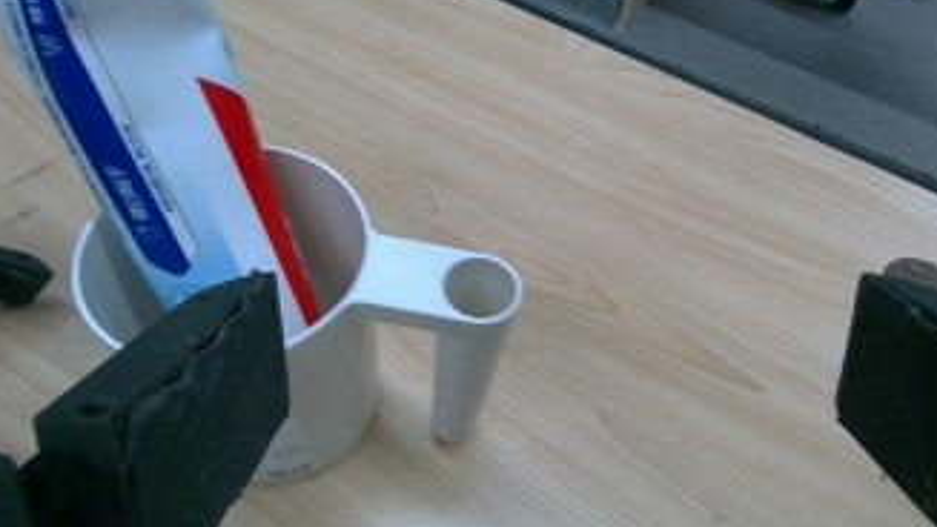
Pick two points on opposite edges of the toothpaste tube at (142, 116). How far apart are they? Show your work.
Actual size ≈ 4.4 cm
Edges: (72, 152), (236, 70)
Size in the image = √((236 - 72)² + (152 - 70)²) = 183 px
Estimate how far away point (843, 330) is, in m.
0.295
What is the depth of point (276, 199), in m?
0.181
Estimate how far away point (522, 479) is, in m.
0.233
